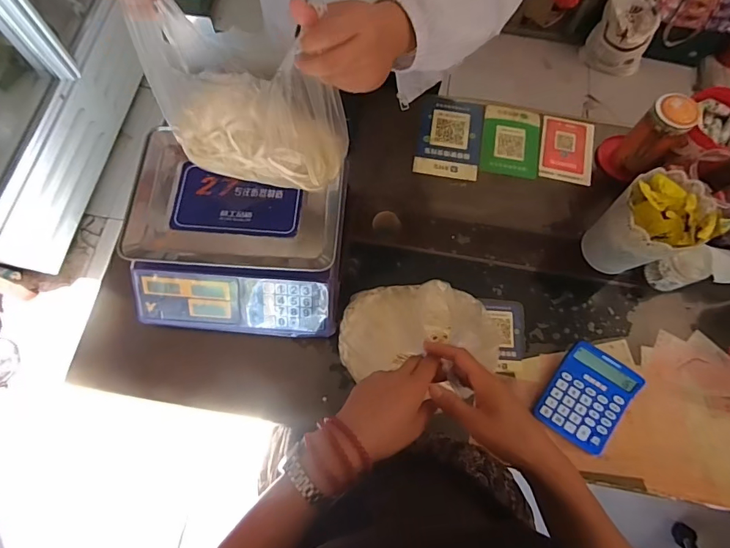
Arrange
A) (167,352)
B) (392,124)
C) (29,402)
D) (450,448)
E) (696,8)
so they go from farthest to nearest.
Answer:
(696,8)
(29,402)
(392,124)
(167,352)
(450,448)

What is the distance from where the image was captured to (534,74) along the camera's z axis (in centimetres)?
188.7

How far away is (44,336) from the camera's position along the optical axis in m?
1.50

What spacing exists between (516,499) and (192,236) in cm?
59.4

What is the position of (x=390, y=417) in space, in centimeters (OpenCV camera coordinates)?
(2.4, 13.3, 39.7)

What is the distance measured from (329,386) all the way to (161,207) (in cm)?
39.7

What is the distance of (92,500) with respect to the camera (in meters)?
1.49

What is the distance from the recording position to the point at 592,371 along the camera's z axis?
2.286 feet

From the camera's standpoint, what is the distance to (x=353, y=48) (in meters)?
0.38

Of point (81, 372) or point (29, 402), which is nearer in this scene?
point (81, 372)

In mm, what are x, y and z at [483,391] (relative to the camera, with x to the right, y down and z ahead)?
(113, 111, 408)

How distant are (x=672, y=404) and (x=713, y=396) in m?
0.07

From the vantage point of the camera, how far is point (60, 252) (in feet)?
4.86

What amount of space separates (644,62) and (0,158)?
7.765 ft

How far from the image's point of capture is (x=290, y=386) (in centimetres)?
72.1

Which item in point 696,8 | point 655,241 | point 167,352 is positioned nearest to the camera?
point 655,241

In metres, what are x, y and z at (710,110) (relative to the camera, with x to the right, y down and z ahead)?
(0.615, -0.292, 0.764)

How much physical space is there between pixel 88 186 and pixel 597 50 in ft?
6.81

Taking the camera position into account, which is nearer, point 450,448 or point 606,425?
point 450,448

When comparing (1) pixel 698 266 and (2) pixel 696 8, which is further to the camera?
(2) pixel 696 8

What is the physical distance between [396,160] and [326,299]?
342mm

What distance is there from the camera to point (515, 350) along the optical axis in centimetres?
73.5

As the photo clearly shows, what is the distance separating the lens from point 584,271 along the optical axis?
2.582 ft
